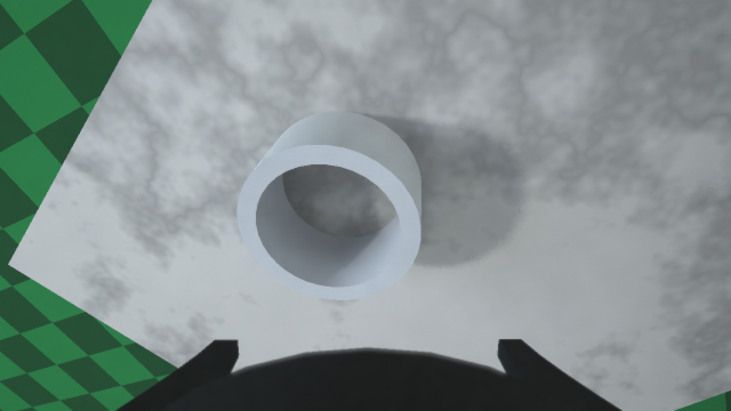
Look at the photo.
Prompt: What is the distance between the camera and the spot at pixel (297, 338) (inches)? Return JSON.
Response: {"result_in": 13.0}

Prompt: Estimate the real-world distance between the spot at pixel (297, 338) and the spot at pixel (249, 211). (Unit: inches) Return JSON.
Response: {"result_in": 6.2}

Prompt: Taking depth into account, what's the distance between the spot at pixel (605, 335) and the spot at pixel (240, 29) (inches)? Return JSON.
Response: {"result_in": 12.0}

